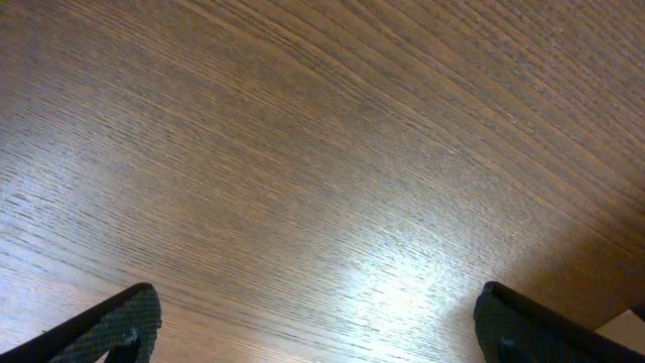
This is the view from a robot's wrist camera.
**Question:** Which lies at a shorter distance from the camera: the spot at (384, 262) or the spot at (279, 91)?
**Answer:** Of the spot at (384, 262) and the spot at (279, 91), the one in front from the camera's view is the spot at (279, 91).

**Question:** Estimate depth: the spot at (499, 41).
**Answer:** In camera coordinates, the spot at (499, 41) has a depth of 142 millimeters.

**Question:** Pick the farther one: the spot at (493, 325) or the spot at (427, 342).
**Answer:** Between the spot at (493, 325) and the spot at (427, 342), the greater distance from the camera belongs to the spot at (427, 342).

